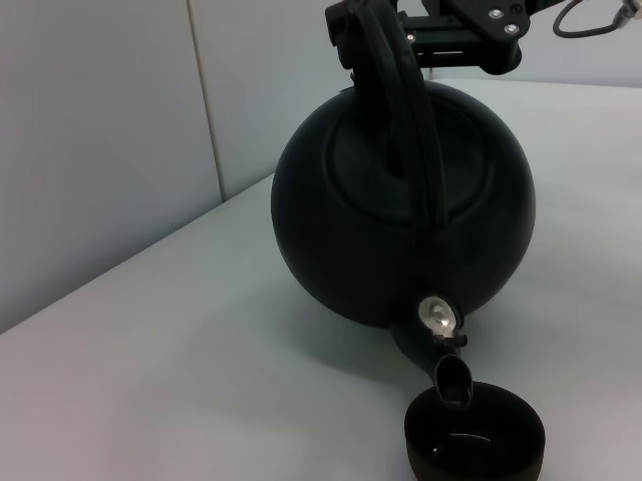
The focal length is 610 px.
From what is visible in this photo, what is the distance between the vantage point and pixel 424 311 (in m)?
0.235

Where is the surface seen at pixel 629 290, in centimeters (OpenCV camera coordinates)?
(17.4, 2.6, 34.1)

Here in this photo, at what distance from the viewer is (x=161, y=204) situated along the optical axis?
1.510ft

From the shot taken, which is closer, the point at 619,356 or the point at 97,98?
the point at 619,356

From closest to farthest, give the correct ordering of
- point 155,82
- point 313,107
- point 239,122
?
1. point 155,82
2. point 239,122
3. point 313,107

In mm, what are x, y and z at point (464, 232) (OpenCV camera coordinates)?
(59, -4, 239)

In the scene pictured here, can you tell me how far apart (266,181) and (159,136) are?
118mm

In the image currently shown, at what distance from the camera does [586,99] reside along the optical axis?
64.1cm

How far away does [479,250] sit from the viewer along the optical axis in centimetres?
24.2

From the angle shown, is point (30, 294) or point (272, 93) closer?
point (30, 294)

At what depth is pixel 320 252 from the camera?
0.254 metres

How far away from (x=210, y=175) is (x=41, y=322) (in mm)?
177

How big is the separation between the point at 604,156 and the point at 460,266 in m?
0.331

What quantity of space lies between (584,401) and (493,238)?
92 millimetres

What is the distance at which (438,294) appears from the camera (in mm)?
238

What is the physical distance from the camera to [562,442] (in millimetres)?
254

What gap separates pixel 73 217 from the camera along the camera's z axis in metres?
0.404

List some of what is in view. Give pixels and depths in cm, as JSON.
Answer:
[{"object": "teapot", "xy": [401, 221], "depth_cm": 24.0}, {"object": "teacup", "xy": [473, 436], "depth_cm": 25.0}, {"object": "spout", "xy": [450, 376], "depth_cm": 22.1}]
